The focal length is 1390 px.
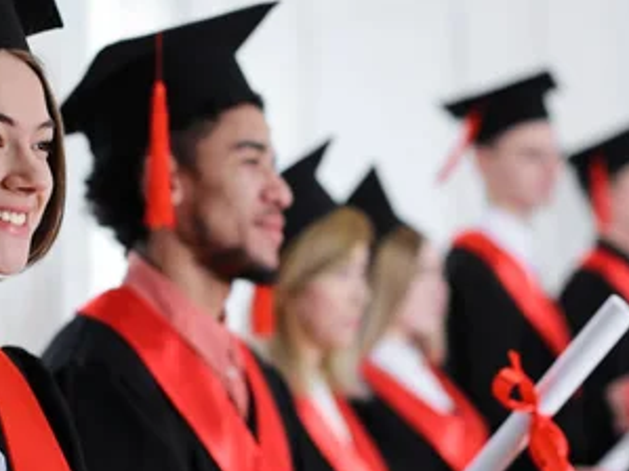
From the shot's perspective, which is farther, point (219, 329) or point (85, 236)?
point (85, 236)

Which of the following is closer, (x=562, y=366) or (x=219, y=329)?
(x=562, y=366)

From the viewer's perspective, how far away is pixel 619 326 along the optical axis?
1.70 m

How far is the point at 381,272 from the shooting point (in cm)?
328

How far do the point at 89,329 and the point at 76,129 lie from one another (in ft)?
1.21

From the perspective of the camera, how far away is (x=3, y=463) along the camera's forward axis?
1548 mm

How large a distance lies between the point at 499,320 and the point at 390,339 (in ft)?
1.88

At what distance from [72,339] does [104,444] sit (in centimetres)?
23

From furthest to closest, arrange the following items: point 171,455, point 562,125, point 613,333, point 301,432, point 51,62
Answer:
point 562,125
point 51,62
point 301,432
point 171,455
point 613,333

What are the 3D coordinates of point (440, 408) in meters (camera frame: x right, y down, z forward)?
(0.28, 0.39, 3.18)

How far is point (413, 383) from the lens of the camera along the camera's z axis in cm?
318

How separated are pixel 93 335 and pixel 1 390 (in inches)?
20.1

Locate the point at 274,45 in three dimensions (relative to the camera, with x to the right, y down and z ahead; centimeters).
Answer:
(-17, -82, 607)

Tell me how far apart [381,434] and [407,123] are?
306 cm

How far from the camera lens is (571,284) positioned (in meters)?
4.34

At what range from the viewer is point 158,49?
2.21 m

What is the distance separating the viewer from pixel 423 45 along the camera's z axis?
234 inches

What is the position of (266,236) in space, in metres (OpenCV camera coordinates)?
(-0.08, 0.00, 2.23)

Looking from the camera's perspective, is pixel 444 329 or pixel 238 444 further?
pixel 444 329

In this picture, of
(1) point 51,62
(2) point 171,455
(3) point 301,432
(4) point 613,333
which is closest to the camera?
(4) point 613,333

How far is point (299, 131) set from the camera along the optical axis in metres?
6.06

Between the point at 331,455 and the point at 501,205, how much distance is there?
1.45 meters

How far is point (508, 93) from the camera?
393 cm
